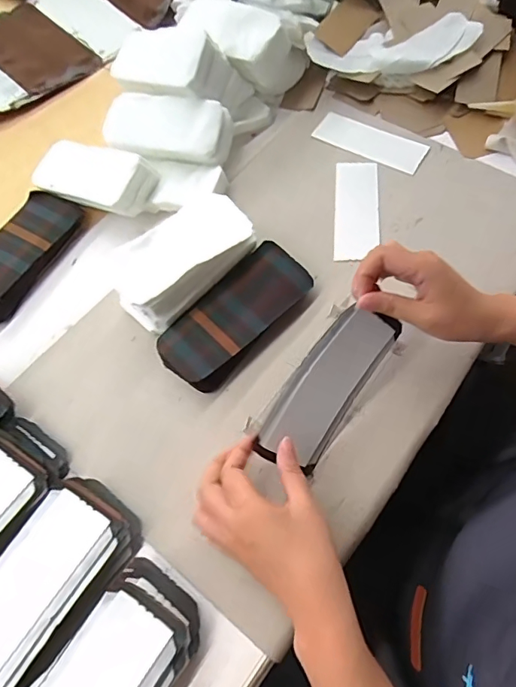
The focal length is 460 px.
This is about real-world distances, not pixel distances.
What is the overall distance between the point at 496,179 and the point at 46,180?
0.544 meters

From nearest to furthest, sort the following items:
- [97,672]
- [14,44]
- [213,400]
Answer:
[97,672] → [213,400] → [14,44]

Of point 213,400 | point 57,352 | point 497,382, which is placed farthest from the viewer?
point 497,382

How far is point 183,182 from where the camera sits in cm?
56.1

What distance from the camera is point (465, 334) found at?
1.208ft

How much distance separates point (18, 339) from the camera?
0.534m

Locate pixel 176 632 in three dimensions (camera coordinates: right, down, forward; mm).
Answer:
(-57, 217, 367)

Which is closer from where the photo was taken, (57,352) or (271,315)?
(271,315)

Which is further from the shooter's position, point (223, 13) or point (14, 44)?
point (14, 44)

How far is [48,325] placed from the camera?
1.755 ft

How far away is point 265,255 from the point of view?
49.5cm

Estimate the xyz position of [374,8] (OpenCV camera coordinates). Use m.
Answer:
(0.177, -0.499, 0.635)

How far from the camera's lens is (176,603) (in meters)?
0.383

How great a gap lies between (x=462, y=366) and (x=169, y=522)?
0.309 m

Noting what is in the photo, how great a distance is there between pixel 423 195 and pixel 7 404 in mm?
501

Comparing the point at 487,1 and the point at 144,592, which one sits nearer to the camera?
the point at 144,592

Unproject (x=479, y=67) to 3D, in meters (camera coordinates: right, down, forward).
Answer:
(0.291, -0.360, 0.542)

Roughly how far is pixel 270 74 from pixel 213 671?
0.636m

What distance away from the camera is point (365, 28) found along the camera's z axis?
0.634 m

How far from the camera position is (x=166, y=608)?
376mm

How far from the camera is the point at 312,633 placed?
1.040 feet

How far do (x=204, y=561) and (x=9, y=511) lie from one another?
0.576 feet

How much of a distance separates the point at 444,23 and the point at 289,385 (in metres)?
0.554
